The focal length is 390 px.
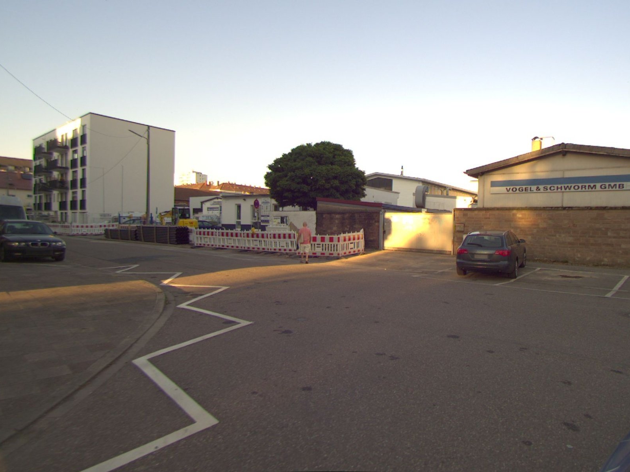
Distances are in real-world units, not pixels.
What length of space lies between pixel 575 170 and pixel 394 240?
8.90m

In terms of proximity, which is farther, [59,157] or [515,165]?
[59,157]

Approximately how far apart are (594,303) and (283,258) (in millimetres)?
11953

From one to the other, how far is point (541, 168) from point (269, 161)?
670 inches

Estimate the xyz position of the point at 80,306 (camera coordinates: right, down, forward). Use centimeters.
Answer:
(-389, 113, 670)

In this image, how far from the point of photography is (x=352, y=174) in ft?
86.1

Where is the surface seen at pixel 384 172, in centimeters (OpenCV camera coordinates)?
(848, -735, 4693)

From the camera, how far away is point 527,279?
1129 centimetres

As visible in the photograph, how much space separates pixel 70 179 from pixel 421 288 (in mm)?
63271

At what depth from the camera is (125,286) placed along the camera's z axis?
29.4 feet

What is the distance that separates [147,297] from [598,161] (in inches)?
663

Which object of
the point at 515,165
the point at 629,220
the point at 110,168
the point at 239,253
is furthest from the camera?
the point at 110,168

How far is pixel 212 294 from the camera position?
848 cm

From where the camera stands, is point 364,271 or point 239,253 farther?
point 239,253

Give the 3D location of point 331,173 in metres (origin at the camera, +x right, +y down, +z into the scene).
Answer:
(1.11, -3.89, 25.21)

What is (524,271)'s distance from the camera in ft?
43.2

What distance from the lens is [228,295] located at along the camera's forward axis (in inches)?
329

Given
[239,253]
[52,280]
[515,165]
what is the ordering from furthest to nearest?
[239,253]
[515,165]
[52,280]

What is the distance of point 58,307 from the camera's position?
659cm

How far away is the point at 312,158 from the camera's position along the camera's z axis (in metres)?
25.8

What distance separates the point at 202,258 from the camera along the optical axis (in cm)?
1581

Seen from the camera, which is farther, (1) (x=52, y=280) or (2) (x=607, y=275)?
(2) (x=607, y=275)

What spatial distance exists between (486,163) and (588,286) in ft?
28.0
